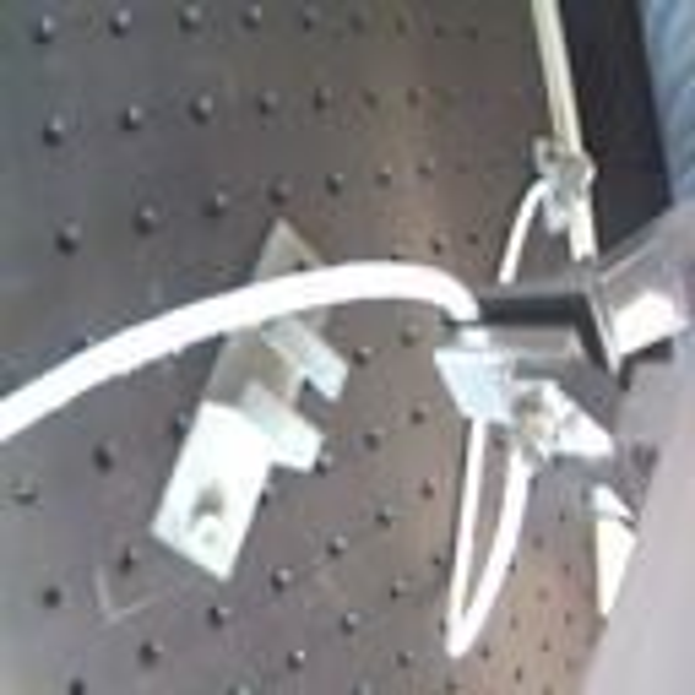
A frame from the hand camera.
(1) How far from the camera would you say the surface at [230, 426] is? Use m. Tell me briefly.
Solution: Close to 0.181m.
(2) What's the depth of the surface at [317, 165] in this frame? Use m. Tell me briefly.
Solution: Looks like 0.207m.
(3) How far apart, point to point, are the surface at [437, 551] and the surface at [399, 116]? Use m. Tell me briefly.
Solution: 0.141m
(4) Now find how far the surface at [230, 426] is from the surface at [665, 116]. Use m. Tell me briefly.
Solution: They're about 0.589m apart.
(5) What's the depth of the surface at [35, 84] in this frame? Use m. Tell me briefly.
Solution: Around 0.148m.
